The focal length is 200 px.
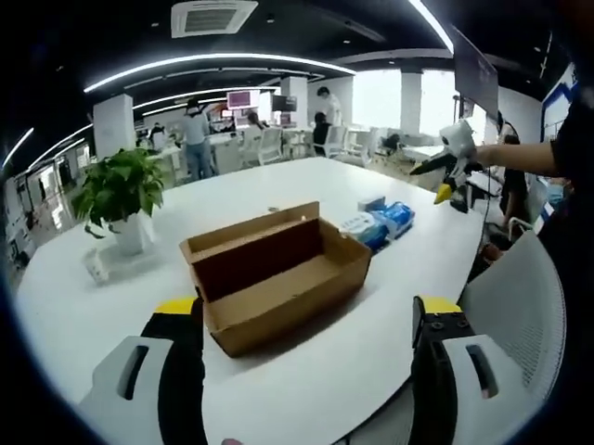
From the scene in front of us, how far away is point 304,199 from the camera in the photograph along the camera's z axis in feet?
2.438

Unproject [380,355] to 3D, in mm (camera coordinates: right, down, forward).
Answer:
(118, 222, 235)

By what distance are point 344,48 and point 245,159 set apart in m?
4.048

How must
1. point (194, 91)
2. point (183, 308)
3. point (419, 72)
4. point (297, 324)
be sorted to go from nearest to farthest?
point (183, 308), point (297, 324), point (419, 72), point (194, 91)

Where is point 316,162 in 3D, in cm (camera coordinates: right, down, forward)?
(7.6, -33.9, 124.9)

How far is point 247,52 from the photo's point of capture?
3.149 m

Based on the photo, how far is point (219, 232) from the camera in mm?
468

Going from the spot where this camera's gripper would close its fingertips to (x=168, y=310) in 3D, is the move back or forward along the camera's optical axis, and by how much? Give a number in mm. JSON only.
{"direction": "back", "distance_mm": 47}

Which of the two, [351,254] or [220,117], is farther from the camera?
[220,117]

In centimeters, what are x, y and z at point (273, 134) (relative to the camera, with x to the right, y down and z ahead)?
(-49.7, -124.3, 285.6)

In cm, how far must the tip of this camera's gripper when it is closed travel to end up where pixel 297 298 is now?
14.5

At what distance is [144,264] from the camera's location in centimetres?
39.3

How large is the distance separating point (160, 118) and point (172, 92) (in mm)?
933

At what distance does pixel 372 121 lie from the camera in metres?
5.042

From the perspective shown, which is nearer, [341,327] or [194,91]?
[341,327]

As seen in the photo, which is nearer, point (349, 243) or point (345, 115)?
point (349, 243)

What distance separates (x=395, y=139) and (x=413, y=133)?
0.693m

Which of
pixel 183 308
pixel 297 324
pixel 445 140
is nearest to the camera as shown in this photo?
pixel 183 308

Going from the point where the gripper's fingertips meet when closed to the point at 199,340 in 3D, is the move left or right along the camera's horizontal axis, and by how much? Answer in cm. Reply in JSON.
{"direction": "left", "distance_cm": 4.9}

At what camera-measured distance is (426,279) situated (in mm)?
368

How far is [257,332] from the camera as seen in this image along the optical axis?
235 mm

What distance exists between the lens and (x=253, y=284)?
37.7cm

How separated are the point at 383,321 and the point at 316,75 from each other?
23.364ft

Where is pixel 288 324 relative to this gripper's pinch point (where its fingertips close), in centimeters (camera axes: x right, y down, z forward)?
(-2.4, 11.7, 14.4)

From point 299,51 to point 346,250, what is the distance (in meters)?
5.537

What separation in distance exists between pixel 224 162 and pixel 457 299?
337.0cm

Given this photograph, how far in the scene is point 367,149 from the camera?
8.111 feet
